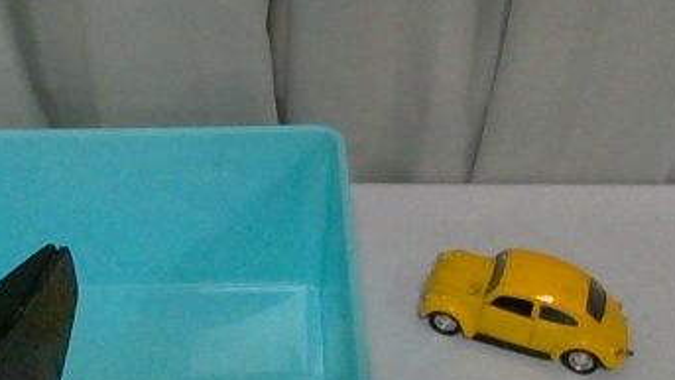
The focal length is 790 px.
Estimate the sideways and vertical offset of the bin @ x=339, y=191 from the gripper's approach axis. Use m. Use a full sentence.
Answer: To line the gripper up with the bin @ x=339, y=191 in its own frame, it should move 0.01 metres to the right and 0.15 metres down.
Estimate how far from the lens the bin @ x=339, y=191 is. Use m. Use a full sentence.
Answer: The camera is separated from the bin @ x=339, y=191 by 0.36 metres.
